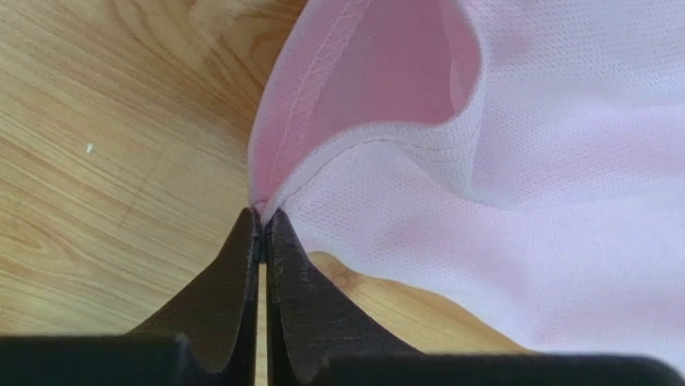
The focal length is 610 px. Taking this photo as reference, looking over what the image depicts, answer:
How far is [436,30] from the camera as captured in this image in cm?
17.1

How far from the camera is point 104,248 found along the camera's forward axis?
0.592ft

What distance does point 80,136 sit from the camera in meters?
0.158

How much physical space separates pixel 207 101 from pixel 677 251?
0.190 metres

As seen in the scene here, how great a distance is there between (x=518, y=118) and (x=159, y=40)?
0.358 feet

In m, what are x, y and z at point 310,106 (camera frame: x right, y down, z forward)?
(-0.009, -0.024, 0.170)

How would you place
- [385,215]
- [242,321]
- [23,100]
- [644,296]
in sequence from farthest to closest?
[644,296], [385,215], [23,100], [242,321]

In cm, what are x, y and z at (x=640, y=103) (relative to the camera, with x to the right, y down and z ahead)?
(9.3, -2.9, 20.3)

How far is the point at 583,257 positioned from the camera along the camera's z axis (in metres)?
0.238

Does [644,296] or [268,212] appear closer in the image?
[268,212]

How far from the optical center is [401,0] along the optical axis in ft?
0.537

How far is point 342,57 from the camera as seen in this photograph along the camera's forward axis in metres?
0.166

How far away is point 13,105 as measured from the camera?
0.148 metres

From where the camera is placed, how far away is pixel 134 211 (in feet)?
0.578

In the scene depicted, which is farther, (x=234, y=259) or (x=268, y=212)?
(x=268, y=212)

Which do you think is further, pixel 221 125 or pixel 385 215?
pixel 385 215

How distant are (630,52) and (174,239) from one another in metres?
0.149

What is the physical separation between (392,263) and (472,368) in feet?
0.588

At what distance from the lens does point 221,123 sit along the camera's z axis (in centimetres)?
16.8

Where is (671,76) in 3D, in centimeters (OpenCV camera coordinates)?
(10.1, -3.7, 20.1)

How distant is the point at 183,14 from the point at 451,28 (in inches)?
2.90

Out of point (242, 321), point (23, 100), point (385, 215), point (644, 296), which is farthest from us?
point (644, 296)

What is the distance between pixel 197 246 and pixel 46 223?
0.150 feet
